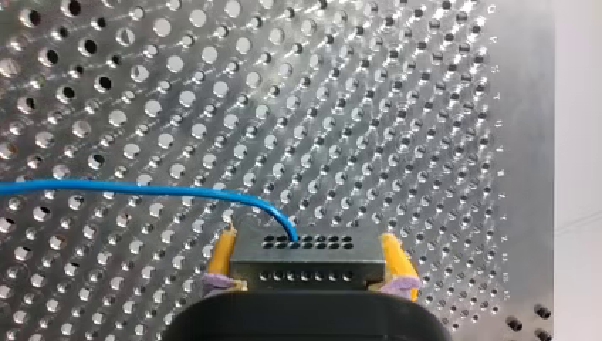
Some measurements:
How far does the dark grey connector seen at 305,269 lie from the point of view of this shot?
It's roughly 112 mm from the lens.

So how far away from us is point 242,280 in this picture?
Close to 115 mm.

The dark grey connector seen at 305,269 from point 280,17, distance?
It comes to 179 mm.

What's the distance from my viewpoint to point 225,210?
That's 278 mm.

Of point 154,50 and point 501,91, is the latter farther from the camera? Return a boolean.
True

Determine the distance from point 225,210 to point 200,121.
Just about 60 mm.

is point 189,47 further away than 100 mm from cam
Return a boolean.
True

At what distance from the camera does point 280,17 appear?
About 246 mm.

